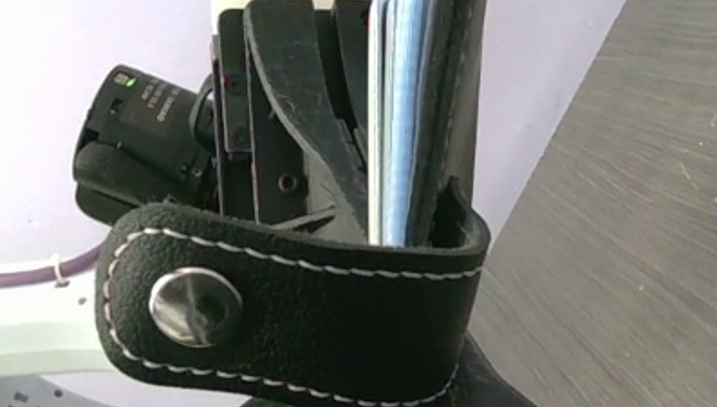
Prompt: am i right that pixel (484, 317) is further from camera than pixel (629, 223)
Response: Yes.

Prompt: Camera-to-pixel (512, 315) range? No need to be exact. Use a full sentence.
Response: Relative to the camera, pixel (512, 315) sits at a depth of 25 inches.

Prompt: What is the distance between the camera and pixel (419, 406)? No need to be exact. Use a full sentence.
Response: Pixel (419, 406) appears at a camera distance of 3 inches.

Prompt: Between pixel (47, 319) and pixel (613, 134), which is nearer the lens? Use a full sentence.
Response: Out of pixel (613, 134) and pixel (47, 319), closest to the camera is pixel (47, 319).

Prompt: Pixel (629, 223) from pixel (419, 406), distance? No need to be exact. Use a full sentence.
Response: The distance from pixel (629, 223) to pixel (419, 406) is 19 inches.

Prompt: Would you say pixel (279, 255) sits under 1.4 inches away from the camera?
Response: No.

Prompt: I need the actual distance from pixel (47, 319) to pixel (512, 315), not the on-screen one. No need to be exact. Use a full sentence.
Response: Between pixel (47, 319) and pixel (512, 315), the distance is 15 inches.

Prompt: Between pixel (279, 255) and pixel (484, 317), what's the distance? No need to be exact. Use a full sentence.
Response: The direct distance between pixel (279, 255) and pixel (484, 317) works out to 25 inches.

